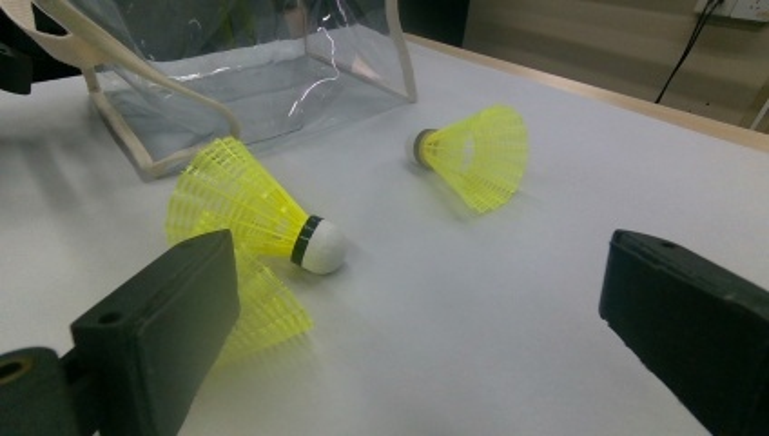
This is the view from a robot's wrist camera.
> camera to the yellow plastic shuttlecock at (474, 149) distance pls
26.7 centimeters
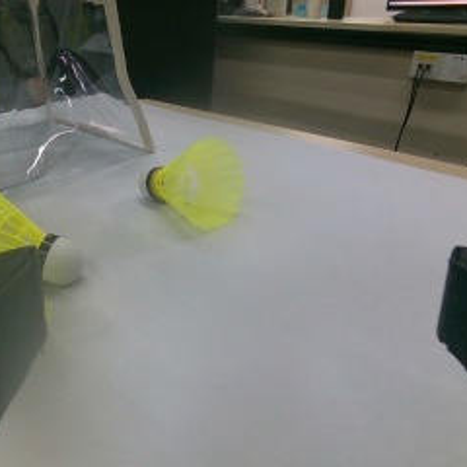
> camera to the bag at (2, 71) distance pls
34.0 centimeters
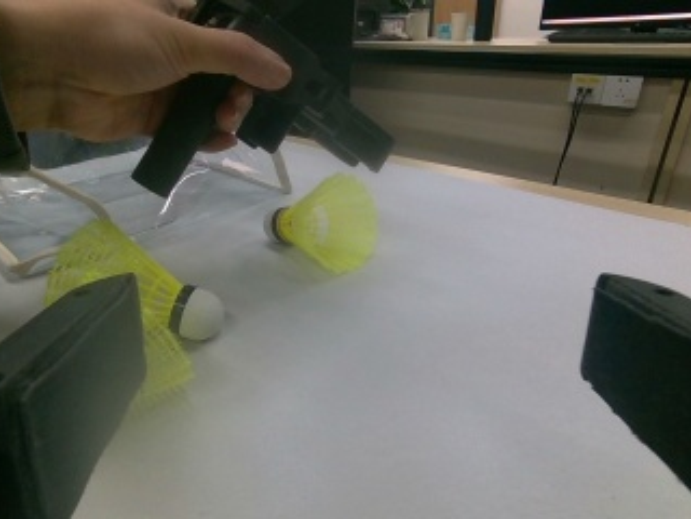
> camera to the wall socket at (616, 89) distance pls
124.9 centimeters
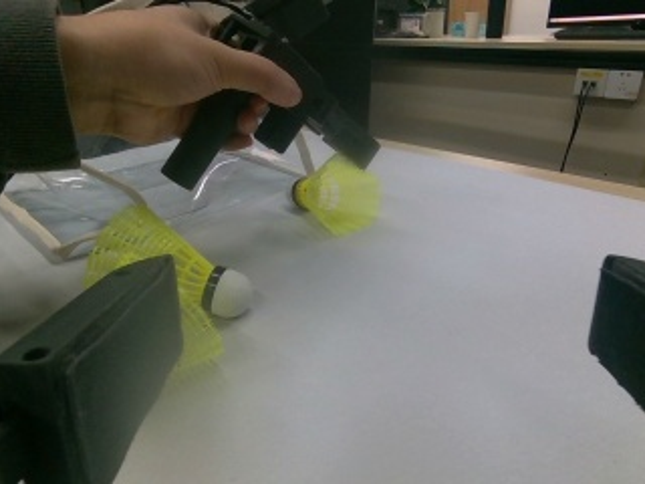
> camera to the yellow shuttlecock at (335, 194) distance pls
33.1 centimeters
